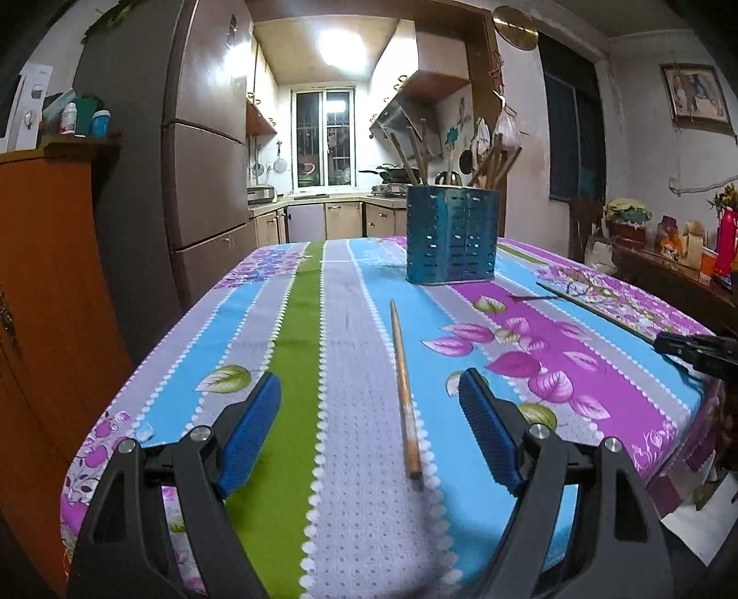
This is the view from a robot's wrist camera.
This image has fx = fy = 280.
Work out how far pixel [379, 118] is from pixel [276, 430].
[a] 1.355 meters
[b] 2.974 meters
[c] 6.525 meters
[b] 2.974 meters
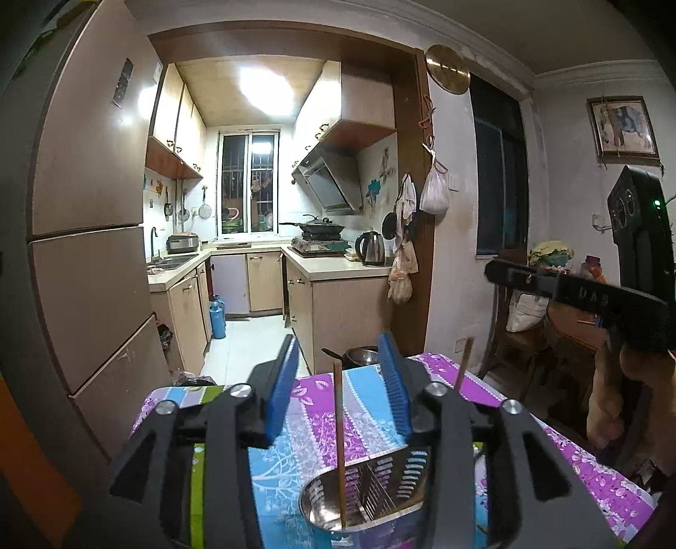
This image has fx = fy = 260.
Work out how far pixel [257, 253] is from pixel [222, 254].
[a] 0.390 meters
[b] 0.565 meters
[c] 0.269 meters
[a] 0.390 meters
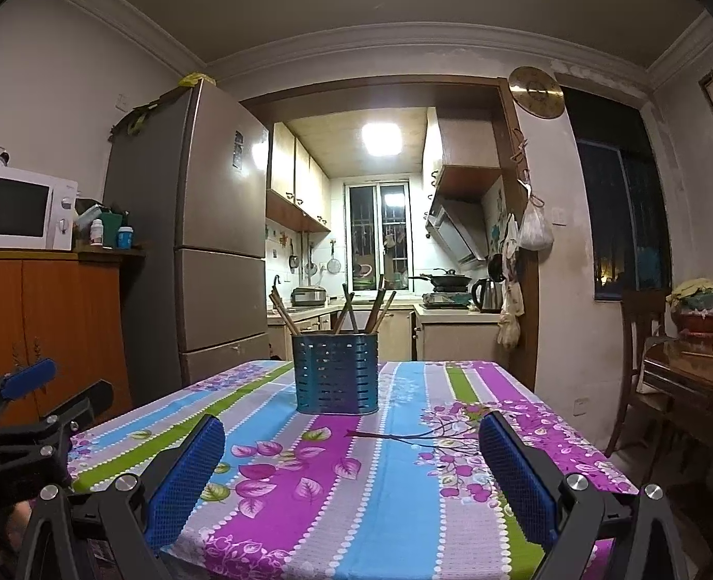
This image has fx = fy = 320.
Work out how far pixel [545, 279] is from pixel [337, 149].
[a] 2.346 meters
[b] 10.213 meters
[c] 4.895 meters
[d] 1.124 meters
[a] 2.346 meters
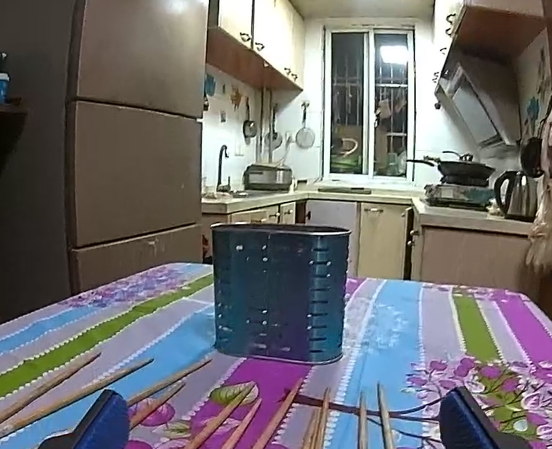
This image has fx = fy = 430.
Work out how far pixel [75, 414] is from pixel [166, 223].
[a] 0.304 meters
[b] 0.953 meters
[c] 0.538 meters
[b] 0.953 meters
